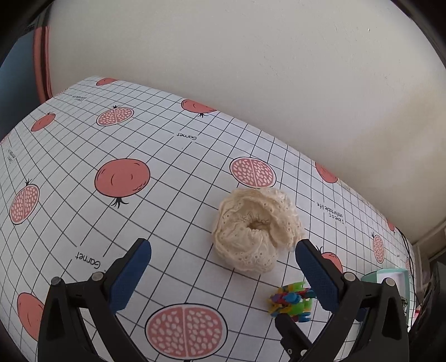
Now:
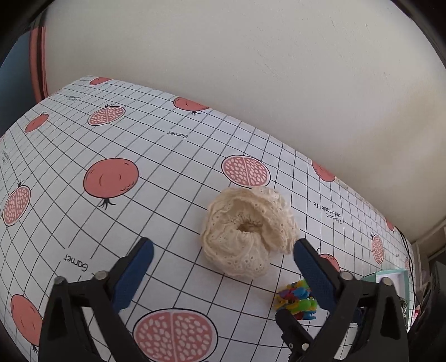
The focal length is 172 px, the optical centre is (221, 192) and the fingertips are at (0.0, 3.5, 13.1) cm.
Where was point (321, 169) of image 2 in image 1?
[324, 171]
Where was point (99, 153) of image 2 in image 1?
[110, 154]
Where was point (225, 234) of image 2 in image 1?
[235, 232]
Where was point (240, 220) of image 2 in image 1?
[250, 219]
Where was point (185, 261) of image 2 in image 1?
[197, 257]
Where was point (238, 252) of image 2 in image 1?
[248, 248]
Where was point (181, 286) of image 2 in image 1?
[193, 281]
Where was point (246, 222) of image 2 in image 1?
[254, 221]
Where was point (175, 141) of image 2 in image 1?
[184, 142]
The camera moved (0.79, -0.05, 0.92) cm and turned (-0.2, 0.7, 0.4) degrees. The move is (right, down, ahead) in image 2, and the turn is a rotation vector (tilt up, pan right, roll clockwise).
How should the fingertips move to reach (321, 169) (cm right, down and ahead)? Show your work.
In image 1: (324, 171)
Lens distortion: too large to triangulate
Depth ~ 29.4 cm
Right of the camera ~ 19.5 cm
Down from the camera ~ -4.4 cm
Offset = (right, down, depth) - fingertips = (19.5, -4.4, 29.4) - (0.0, 3.5, 13.1) = (19.5, -7.9, 16.3) cm
If I closed now, would that point be between the fingertips? no
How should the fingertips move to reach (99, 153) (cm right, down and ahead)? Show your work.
In image 1: (110, 154)
Lens distortion: too large to triangulate
Depth ~ 18.0 cm
Right of the camera ~ -16.0 cm
Down from the camera ~ -5.0 cm
Offset = (right, down, depth) - fingertips = (-16.0, -5.0, 18.0) - (0.0, 3.5, 13.1) = (-16.0, -8.5, 4.9) cm
If I closed now, would that point be between the fingertips? no
